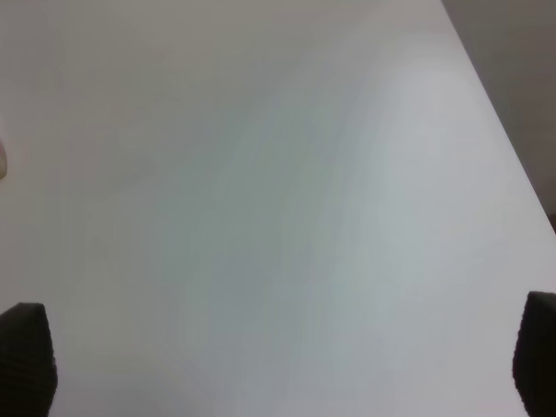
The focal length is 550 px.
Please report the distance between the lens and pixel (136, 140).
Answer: About 43.6 centimeters
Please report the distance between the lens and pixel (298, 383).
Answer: About 31.7 centimeters
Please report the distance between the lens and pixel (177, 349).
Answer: About 32.9 centimeters
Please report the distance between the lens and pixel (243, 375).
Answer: About 32.0 centimeters
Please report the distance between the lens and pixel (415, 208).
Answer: About 40.0 centimeters
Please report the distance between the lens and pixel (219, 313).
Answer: About 34.5 centimeters
